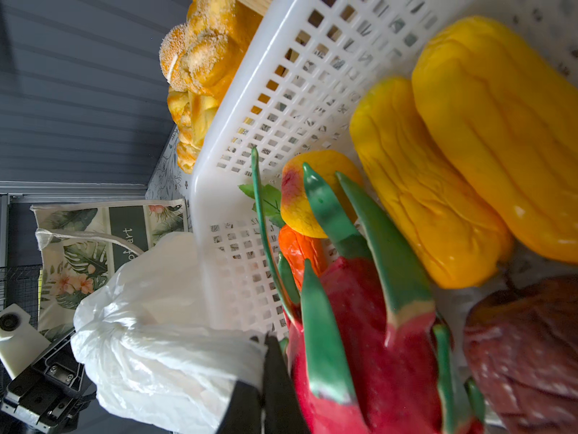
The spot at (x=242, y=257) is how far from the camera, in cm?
Approximately 22.8 centimetres.
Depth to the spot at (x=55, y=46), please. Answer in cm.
Maybe 35.6 centimetres.
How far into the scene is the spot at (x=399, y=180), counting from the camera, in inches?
About 5.5 inches.
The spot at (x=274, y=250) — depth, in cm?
Roughly 24.5 centimetres from the viewpoint.
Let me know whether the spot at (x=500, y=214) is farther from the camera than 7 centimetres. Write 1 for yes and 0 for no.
1
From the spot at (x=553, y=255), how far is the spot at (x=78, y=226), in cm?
It comes to 55.9 centimetres.
